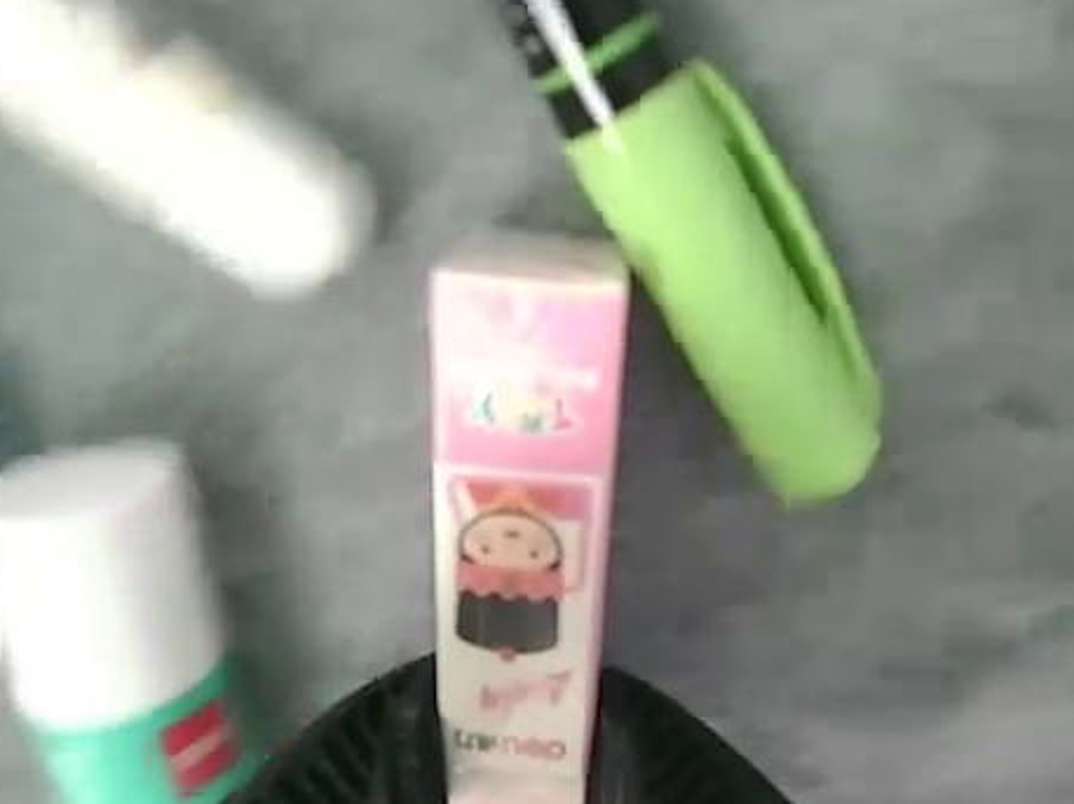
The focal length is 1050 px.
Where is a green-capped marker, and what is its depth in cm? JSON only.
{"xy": [742, 275], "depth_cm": 9.8}
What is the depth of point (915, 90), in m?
0.10
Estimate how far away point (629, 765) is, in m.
0.11
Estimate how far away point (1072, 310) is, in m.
0.10
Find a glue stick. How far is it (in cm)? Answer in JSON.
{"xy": [109, 627], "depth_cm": 10.9}
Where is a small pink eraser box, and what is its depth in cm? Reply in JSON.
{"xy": [524, 603], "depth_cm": 10.6}
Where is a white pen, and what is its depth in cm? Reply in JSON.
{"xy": [99, 120], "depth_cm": 9.2}
